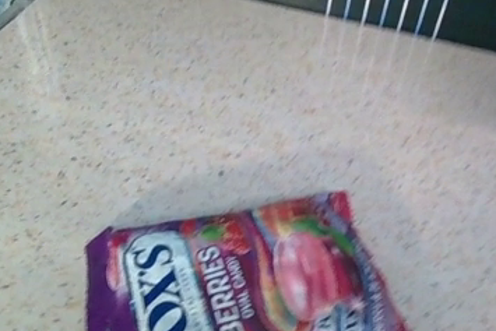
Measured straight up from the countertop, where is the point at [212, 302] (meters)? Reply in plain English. Measured up from the countertop, the point at [212, 302] is at 0.031m.
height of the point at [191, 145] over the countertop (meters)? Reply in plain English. The point at [191, 145] is 0.000m above the countertop.
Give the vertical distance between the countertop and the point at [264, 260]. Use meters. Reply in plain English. Measured up from the countertop, the point at [264, 260] is at 0.033m.
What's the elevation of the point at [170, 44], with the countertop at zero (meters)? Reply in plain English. Measured up from the countertop, the point at [170, 44] is at 0.000m.
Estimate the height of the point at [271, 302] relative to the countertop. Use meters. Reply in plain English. Relative to the countertop, the height of the point at [271, 302] is 0.029m.
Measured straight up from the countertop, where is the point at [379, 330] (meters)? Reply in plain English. The point at [379, 330] is 0.026m above the countertop.
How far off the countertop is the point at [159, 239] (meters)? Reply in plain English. The point at [159, 239] is 0.029m above the countertop.
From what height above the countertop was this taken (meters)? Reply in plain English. The camera is 0.273m above the countertop.
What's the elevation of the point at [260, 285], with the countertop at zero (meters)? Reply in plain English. The point at [260, 285] is 0.031m above the countertop.
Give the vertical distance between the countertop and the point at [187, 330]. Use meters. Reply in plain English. Relative to the countertop, the height of the point at [187, 330] is 0.029m.
